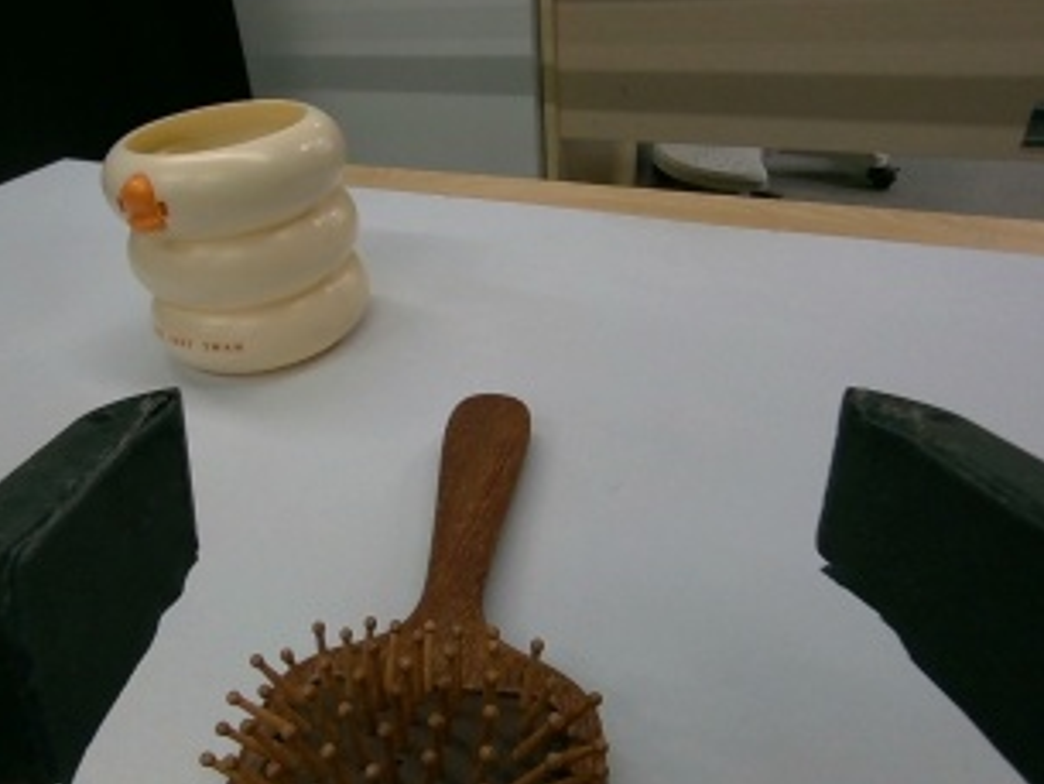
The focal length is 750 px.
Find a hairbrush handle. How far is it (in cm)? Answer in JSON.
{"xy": [487, 426], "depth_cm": 25.9}
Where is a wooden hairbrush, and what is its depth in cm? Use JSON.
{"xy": [419, 703], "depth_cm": 15.7}
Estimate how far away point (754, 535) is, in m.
0.225
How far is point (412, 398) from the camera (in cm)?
30.7
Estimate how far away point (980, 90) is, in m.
1.149
